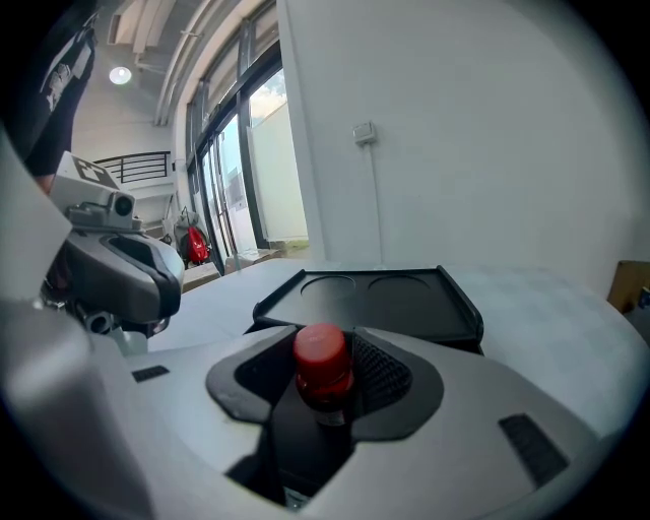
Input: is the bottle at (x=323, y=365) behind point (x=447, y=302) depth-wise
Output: No
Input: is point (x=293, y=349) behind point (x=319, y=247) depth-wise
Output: No
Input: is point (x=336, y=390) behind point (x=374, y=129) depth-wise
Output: No
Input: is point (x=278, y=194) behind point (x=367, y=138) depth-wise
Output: Yes
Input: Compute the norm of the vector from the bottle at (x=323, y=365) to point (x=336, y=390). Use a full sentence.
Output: The distance of the bottle at (x=323, y=365) from point (x=336, y=390) is about 2.2 centimetres.
